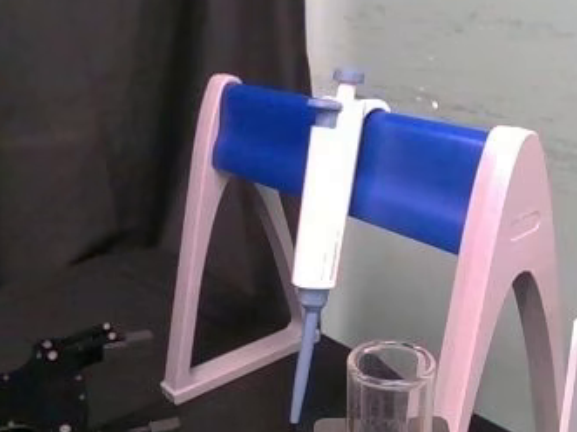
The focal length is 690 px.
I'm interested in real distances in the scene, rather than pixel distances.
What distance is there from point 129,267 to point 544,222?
61.5 cm

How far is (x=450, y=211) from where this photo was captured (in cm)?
37.9

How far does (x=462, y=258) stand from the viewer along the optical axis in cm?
36.3

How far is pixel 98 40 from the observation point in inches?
32.71

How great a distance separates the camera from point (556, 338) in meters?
0.42

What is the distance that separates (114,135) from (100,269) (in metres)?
0.17

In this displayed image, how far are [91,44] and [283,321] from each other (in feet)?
1.31

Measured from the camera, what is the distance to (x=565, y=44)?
0.72 metres

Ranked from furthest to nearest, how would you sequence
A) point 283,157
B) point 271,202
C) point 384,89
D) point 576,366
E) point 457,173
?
point 384,89
point 271,202
point 283,157
point 457,173
point 576,366

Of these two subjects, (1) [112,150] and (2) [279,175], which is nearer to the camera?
(2) [279,175]

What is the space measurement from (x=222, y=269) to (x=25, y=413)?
63.1cm

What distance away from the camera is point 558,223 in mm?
780

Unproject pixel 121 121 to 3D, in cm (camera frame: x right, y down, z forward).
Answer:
(-20.9, -11.9, 87.7)

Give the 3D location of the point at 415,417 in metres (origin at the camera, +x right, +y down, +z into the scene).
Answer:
(0.026, 0.041, 0.139)

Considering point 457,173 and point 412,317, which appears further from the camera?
point 412,317

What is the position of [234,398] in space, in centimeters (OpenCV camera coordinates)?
(-4.7, 16.2, 61.1)

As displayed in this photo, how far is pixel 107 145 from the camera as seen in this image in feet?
2.88

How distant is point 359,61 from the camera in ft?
3.12

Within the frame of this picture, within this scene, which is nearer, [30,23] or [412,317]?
[30,23]

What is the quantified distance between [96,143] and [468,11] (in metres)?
0.48

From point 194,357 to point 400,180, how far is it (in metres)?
0.35

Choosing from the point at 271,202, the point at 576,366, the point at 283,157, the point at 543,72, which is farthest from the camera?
the point at 543,72

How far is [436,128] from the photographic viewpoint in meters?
0.39
